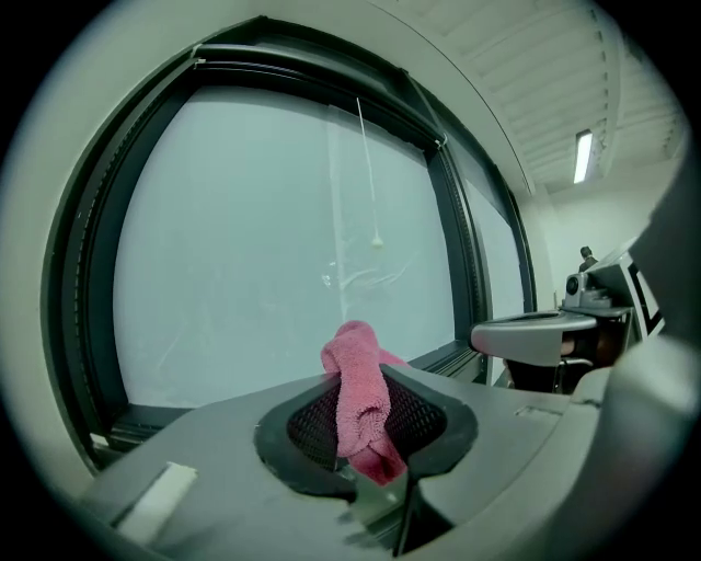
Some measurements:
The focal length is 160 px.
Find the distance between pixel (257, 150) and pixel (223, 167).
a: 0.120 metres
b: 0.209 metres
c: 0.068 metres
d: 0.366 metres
c
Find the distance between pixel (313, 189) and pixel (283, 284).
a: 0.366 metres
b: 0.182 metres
b
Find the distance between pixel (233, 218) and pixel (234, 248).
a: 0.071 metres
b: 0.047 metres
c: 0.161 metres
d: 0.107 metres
b
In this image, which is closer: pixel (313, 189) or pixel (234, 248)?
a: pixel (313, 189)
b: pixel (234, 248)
b
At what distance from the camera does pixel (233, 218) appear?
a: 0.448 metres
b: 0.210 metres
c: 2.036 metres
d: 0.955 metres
b
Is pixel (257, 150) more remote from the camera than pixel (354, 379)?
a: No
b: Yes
b
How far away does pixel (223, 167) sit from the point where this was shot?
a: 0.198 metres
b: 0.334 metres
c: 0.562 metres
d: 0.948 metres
a
